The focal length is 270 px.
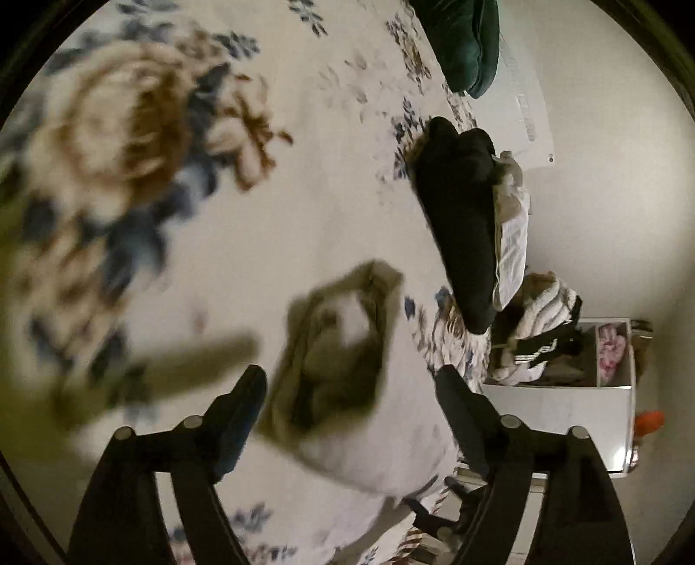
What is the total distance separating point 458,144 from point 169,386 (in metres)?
0.460

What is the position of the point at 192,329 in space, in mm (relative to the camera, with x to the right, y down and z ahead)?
(-79, 19, 119)

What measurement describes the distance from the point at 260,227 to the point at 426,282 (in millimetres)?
247

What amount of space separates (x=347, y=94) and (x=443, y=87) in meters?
0.590

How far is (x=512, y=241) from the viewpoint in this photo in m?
0.331

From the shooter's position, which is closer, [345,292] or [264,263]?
[264,263]

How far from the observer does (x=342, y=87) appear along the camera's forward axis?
0.213 meters

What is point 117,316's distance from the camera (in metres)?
0.088

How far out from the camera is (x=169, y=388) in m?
0.107

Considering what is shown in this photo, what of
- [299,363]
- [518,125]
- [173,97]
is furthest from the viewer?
[518,125]

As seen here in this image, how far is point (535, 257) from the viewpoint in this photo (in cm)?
168.5

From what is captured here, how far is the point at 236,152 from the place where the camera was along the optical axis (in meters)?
0.135

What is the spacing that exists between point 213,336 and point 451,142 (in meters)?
0.448

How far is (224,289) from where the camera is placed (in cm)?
13.5

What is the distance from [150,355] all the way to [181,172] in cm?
9.4

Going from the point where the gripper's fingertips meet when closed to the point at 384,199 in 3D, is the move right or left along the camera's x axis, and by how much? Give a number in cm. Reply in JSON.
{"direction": "right", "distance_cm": 4.1}

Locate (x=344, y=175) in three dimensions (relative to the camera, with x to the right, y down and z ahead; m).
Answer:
(-0.001, -0.102, 0.217)

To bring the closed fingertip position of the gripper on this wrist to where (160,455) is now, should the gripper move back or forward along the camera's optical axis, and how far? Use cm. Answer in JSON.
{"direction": "back", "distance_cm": 7.5}

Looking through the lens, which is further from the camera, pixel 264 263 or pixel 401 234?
pixel 401 234

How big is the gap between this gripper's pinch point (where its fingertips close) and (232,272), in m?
0.078

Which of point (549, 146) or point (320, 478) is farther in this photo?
point (549, 146)

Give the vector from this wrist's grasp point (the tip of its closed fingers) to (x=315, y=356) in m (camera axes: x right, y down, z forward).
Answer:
(-0.019, 0.007, 0.040)

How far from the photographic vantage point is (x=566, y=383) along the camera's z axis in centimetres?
167.8

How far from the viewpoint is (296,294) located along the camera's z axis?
17.6cm

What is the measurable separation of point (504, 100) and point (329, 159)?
1375 mm

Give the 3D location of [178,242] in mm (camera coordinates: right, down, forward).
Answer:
(-83, -25, 112)

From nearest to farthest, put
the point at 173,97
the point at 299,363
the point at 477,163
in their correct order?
the point at 173,97, the point at 299,363, the point at 477,163
